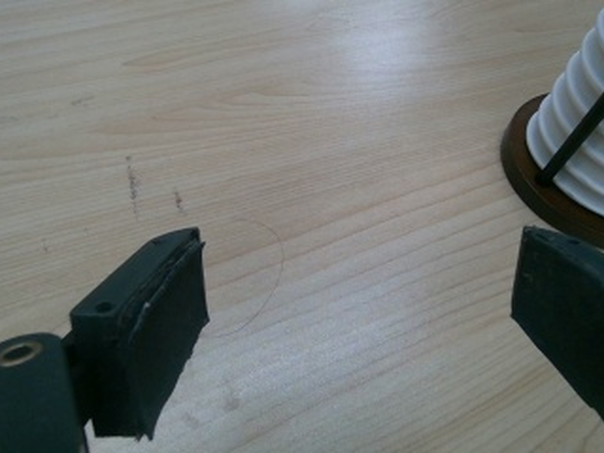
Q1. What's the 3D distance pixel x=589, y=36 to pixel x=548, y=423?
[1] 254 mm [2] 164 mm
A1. 2

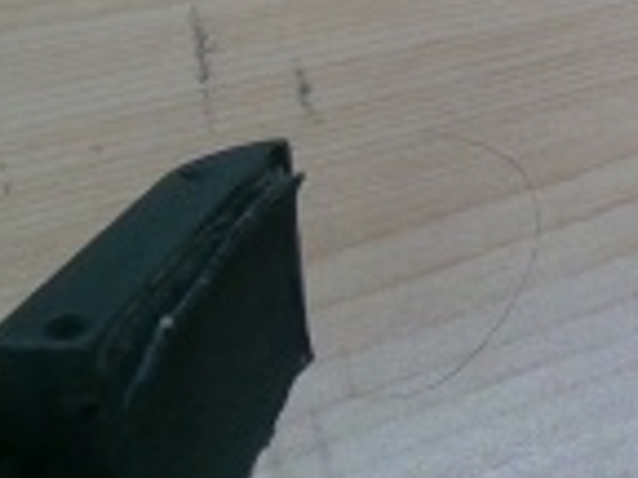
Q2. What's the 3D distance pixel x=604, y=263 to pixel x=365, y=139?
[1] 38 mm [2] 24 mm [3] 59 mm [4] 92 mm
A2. 3

